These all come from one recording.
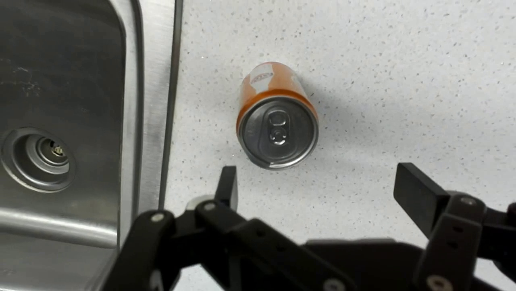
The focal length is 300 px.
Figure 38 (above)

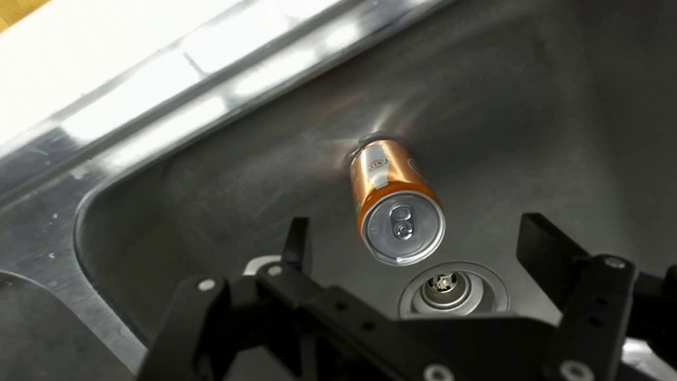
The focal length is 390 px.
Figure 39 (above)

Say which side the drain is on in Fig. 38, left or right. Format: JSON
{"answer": "left"}
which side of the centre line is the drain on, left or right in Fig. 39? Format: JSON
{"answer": "right"}
